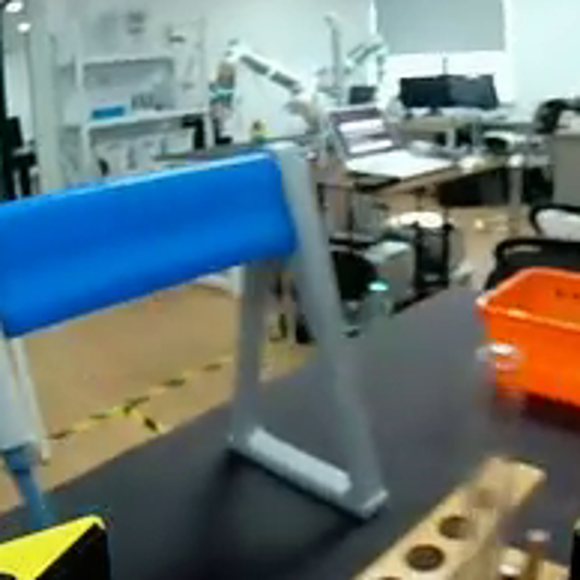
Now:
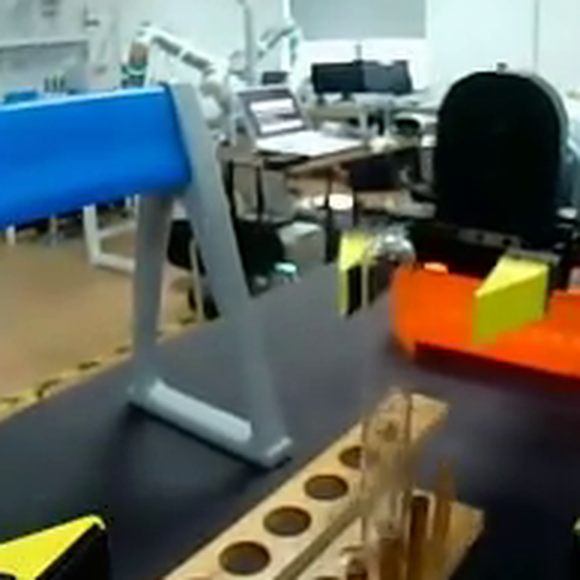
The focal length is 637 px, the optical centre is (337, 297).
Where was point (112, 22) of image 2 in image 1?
[197, 39]
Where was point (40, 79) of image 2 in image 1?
[127, 95]
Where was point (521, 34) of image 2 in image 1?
out of view
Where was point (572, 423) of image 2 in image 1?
out of view
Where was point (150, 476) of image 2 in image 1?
[250, 526]
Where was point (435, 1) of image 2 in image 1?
[518, 13]
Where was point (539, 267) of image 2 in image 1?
moved
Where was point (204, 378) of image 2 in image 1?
[304, 425]
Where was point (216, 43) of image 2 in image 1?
[303, 60]
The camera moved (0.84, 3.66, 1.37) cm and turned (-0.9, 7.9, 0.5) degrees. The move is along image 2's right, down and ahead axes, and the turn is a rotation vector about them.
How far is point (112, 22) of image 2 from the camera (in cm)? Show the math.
Same point in image 1: (197, 39)
Lens distortion: too large to triangulate
Depth by eye ≈ 463.5 cm
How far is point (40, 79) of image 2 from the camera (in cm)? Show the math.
Same point in image 1: (127, 95)
Lens distortion: too large to triangulate
Depth by eye ≈ 427.0 cm
